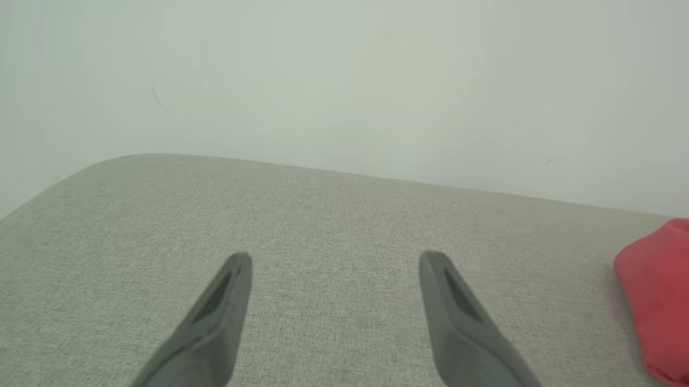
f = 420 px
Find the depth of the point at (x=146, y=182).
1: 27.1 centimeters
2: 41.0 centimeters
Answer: 2: 41.0 centimeters
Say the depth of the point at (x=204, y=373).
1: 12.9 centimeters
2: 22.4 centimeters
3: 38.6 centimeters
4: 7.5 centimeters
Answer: 4: 7.5 centimeters
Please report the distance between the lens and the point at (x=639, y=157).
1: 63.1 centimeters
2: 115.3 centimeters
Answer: 1: 63.1 centimeters
